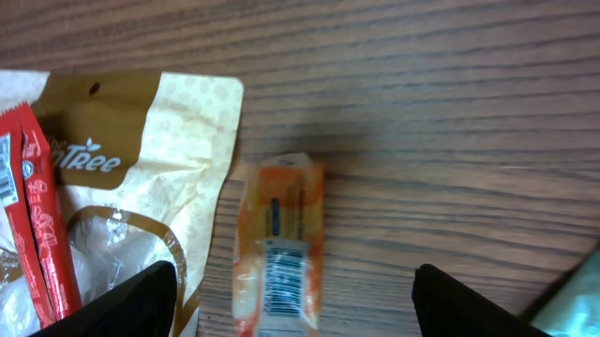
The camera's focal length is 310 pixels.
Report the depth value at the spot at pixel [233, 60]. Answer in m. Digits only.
0.154
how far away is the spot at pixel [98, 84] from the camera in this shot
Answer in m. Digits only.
0.161
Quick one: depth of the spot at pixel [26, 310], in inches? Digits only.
6.3
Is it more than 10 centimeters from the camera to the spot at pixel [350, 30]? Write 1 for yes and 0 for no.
1
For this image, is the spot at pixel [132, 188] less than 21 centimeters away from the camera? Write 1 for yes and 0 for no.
1
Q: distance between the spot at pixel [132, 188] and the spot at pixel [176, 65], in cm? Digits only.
6.8
